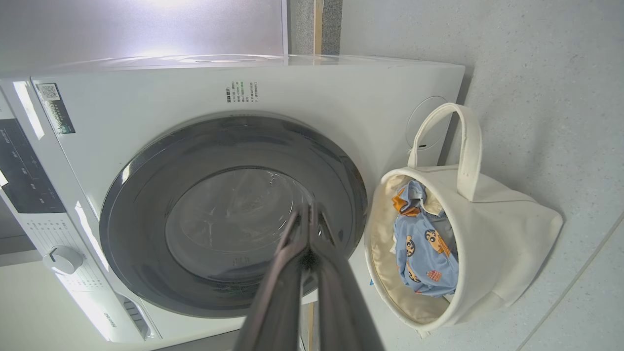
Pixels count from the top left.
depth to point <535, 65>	33.9 centimeters.
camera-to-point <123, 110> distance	32.2 centimeters.
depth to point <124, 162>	35.5 centimeters.
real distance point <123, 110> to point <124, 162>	8.1 centimeters.
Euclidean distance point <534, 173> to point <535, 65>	15.8 centimeters.
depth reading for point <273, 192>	47.1 centimeters.
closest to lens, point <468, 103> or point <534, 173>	Point <534, 173>.
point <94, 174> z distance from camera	35.3 centimeters.
